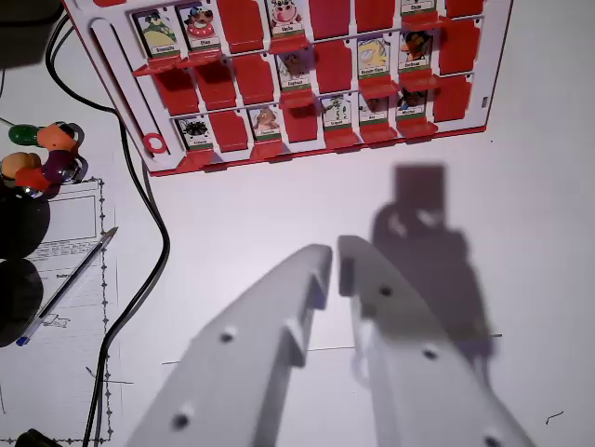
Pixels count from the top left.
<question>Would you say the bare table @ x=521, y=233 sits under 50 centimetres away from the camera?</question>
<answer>Yes.</answer>
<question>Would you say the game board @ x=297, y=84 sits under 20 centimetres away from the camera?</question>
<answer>No.</answer>
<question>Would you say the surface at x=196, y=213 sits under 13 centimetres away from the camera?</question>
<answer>No.</answer>
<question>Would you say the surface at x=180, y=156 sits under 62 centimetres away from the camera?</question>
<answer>Yes.</answer>
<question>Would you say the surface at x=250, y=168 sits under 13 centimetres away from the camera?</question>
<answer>No.</answer>
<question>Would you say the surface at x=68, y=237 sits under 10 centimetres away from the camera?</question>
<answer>No.</answer>
